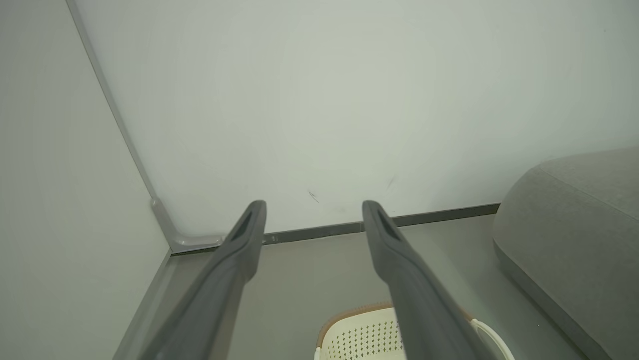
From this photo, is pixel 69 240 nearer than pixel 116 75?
Yes

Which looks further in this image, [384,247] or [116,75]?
[116,75]

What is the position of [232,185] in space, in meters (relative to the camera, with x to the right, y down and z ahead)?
(-0.288, -0.017, 0.802)

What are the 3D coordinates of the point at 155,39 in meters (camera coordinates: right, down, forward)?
(-0.416, -0.384, 0.593)

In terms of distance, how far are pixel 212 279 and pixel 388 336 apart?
579mm

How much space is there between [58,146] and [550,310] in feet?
3.775

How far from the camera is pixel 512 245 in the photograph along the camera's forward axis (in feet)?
1.999

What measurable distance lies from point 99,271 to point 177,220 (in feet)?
1.077

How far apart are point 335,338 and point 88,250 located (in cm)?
56.6

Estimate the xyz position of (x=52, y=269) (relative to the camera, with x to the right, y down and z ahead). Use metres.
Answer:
(-0.499, 0.148, 0.422)

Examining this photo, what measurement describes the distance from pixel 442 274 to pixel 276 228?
57.7cm

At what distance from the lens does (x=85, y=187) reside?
20.82 inches

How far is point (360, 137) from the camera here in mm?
761

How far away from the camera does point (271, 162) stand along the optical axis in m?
0.776

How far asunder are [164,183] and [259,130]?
366 mm

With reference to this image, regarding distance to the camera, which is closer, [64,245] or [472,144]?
[64,245]

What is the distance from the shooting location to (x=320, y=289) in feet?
2.403

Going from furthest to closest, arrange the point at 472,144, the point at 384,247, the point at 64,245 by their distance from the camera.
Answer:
the point at 472,144
the point at 64,245
the point at 384,247

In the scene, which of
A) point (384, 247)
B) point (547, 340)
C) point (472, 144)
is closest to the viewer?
point (384, 247)

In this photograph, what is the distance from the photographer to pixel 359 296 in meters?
0.701

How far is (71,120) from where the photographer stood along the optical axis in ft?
1.686

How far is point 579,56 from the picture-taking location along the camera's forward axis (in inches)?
26.78

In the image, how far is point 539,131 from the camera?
80.0cm
